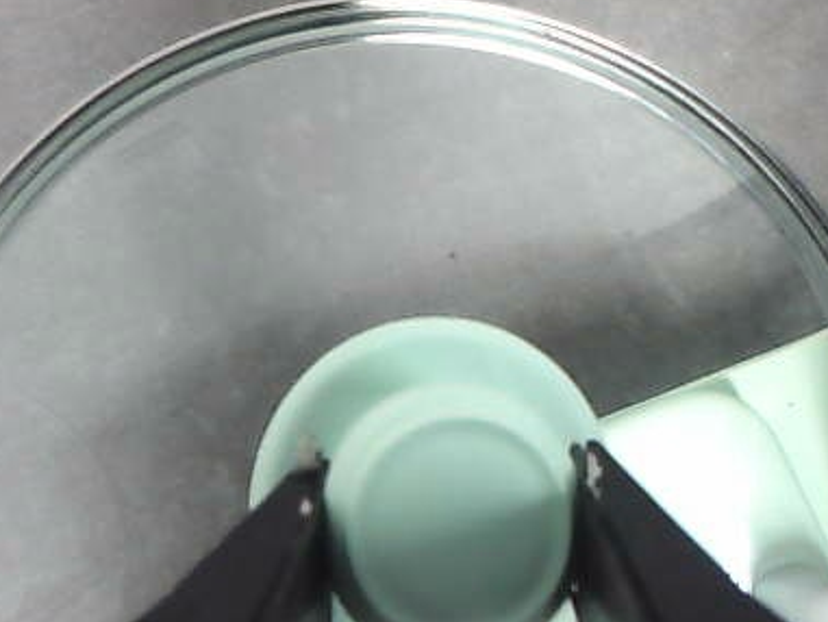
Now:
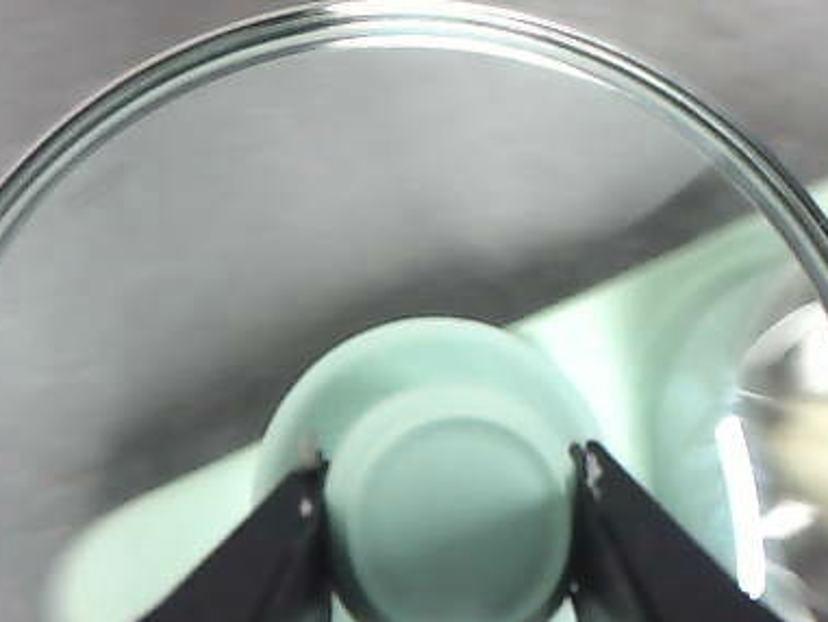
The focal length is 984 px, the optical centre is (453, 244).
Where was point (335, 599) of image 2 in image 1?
moved
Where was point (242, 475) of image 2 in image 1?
hidden
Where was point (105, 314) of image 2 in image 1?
[303, 332]
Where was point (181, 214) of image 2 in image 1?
[377, 240]
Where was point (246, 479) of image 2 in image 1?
hidden
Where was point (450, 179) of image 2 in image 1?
[635, 221]
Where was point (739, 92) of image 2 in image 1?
out of view
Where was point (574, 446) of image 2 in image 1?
on the gripper
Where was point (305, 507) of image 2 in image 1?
on the gripper
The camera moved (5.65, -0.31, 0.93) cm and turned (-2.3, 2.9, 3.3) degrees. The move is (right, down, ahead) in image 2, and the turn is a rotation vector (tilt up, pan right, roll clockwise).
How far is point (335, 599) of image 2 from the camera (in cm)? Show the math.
Same point in image 1: it moved, so can't triangulate
Depth by eye: about 11.1 cm
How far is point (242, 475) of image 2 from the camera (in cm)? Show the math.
Same point in image 1: hidden, so can't triangulate
Depth by eye: about 31.7 cm
